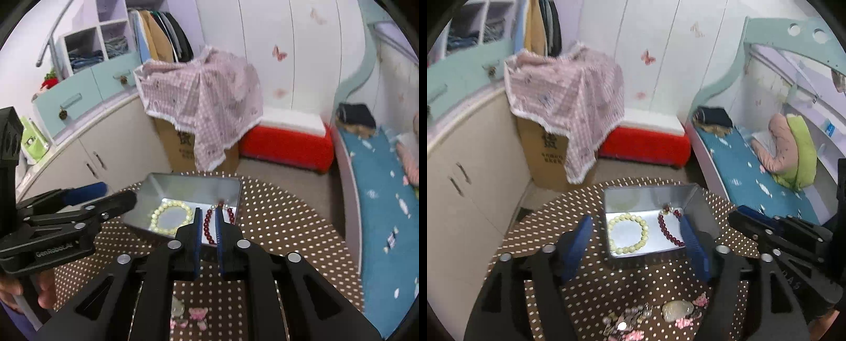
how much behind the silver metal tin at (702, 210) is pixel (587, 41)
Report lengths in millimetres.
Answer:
725mm.
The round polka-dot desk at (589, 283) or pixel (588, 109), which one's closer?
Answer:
The round polka-dot desk at (589, 283).
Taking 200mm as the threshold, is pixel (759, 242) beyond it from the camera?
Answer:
Nope.
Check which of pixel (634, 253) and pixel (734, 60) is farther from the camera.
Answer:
Pixel (734, 60).
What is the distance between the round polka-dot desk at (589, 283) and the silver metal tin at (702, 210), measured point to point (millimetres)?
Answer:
191mm.
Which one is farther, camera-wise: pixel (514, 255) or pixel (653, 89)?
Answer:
Pixel (653, 89).
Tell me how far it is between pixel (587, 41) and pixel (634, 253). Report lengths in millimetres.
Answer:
1478mm.
